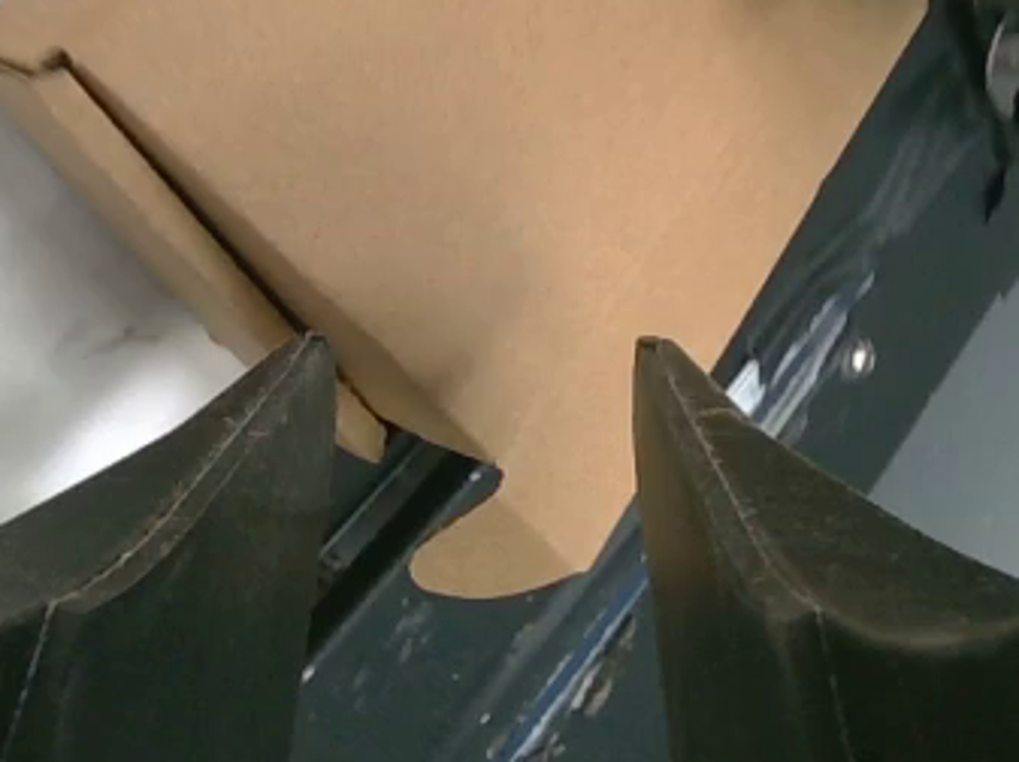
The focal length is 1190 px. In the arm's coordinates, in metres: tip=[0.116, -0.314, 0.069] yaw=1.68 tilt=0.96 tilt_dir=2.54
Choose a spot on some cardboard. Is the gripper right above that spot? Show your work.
Cardboard: pixel (397, 52)
Where the gripper would land: (414, 342)
Error right in the image ≈ 0.001 m
Error up in the image ≈ 0.038 m
Image right, in the arm's axes = (cos(yaw), sin(yaw)) = (cos(1.68), sin(1.68)) = (-0.109, 0.994)
Image up, in the arm's axes = (-sin(yaw), cos(yaw)) = (-0.994, -0.109)
Move = error right × image right + error up × image up = 0.001 × (-0.109, 0.994) + 0.038 × (-0.994, -0.109) = (-0.038, -0.003) m
Goal = tip + move = (0.116, -0.314) + (-0.038, -0.003) = (0.078, -0.317) m
Length of the move = √((-0.038)² + (-0.003)²) = 0.038 m
Lined up (within 0.02 m)? 0.038 ≥ 0.02, so no
